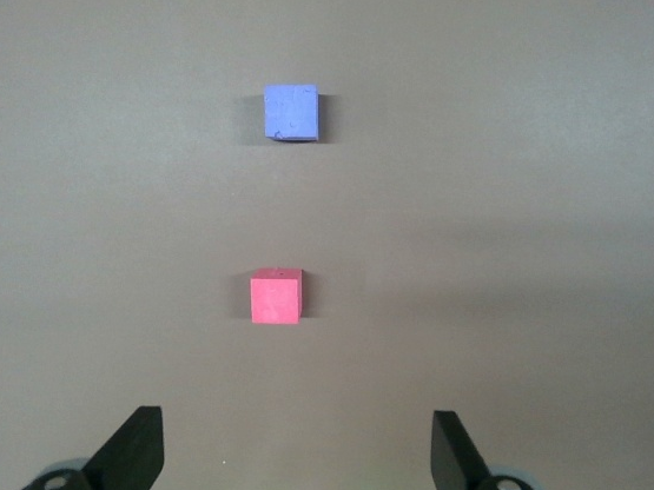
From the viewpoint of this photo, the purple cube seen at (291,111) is 542 mm away.
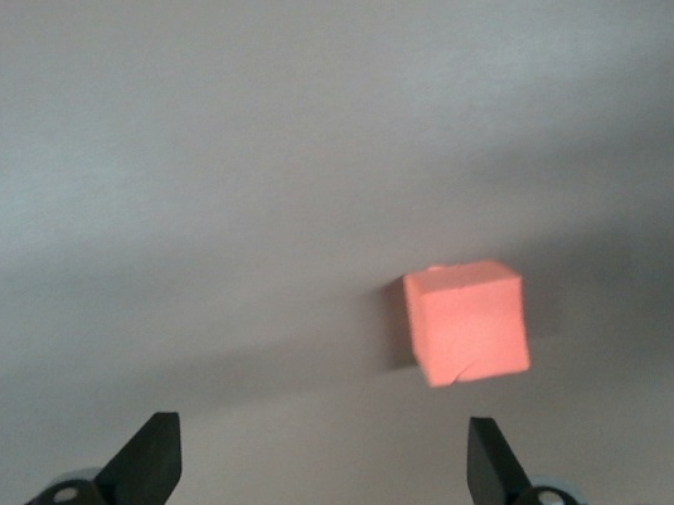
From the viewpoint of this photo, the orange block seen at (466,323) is 289 mm away.
